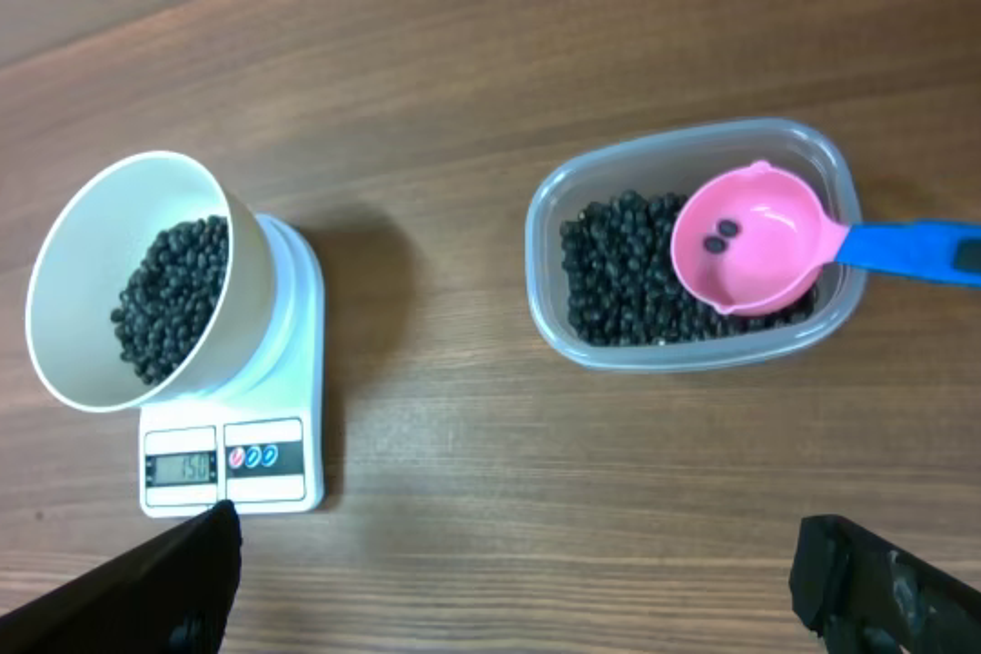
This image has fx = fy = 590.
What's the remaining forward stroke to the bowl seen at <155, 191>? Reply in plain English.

Around 33.2 centimeters to go.

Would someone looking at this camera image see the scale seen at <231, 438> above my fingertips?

Yes.

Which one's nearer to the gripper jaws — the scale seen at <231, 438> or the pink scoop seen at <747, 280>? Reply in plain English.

the pink scoop

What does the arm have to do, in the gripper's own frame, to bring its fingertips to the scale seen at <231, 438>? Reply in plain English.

Using the gripper's own axes, the move from the fingertips to the scale seen at <231, 438> is 20.8 centimeters left, 17.0 centimeters down and 26.6 centimeters forward.

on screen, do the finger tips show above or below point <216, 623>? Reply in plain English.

The finger tips appear above point <216, 623> in the photo.

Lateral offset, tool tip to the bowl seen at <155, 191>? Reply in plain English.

About 25.9 centimeters left, I think.

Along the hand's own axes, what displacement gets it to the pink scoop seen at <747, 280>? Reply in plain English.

Move 11.6 centimeters right, 3.7 centimeters down and 22.4 centimeters forward.

